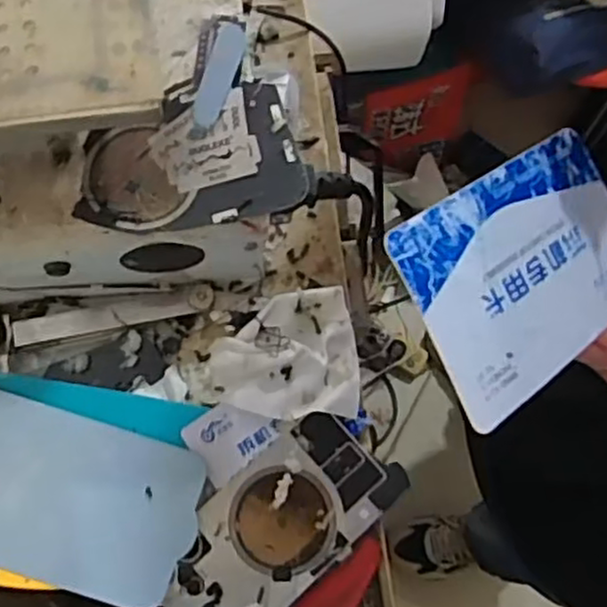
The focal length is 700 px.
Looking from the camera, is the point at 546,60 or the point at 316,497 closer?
the point at 316,497

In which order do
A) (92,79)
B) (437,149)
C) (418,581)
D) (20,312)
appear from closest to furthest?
1. (92,79)
2. (20,312)
3. (418,581)
4. (437,149)

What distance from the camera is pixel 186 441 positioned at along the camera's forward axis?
354 mm

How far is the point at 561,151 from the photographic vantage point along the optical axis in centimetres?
20.5

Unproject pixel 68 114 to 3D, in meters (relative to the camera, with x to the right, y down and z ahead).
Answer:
(-0.089, -0.072, 0.268)

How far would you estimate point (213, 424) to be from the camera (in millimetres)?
358

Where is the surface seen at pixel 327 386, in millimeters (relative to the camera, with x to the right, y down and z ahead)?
(13, 44, 372)

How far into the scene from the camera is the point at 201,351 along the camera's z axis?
0.38m

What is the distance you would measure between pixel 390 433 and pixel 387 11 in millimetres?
797

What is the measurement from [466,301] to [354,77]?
1005mm

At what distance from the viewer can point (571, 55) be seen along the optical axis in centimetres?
113.3

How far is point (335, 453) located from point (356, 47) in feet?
2.61

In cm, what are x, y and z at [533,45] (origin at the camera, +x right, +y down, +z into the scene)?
(36.4, -40.8, 112.9)

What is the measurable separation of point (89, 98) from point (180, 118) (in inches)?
2.41

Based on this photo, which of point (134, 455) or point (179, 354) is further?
point (179, 354)

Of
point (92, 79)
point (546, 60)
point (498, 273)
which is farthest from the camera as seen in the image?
point (546, 60)

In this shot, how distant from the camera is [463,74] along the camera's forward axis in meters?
1.21

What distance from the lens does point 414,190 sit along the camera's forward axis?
1289 mm

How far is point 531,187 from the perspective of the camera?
0.20 m

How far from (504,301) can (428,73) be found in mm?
1091

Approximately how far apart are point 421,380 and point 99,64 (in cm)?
123.2

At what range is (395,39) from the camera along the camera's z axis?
40.35 inches

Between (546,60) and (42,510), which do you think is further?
(546,60)
